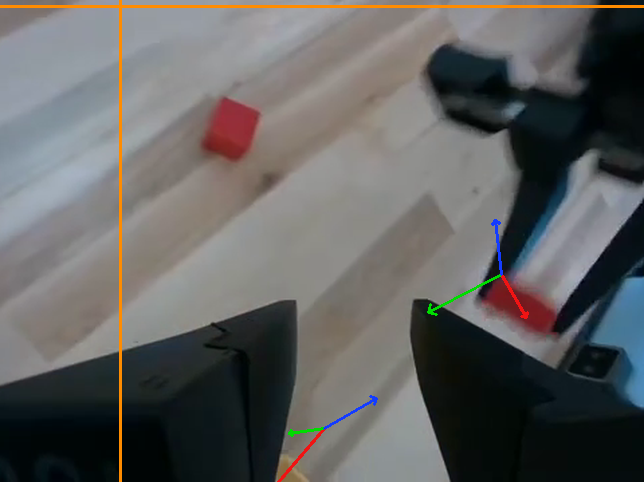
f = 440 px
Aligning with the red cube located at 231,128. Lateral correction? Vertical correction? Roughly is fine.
7 cm to the left, 3 cm up
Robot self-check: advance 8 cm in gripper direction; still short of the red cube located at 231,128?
Yes
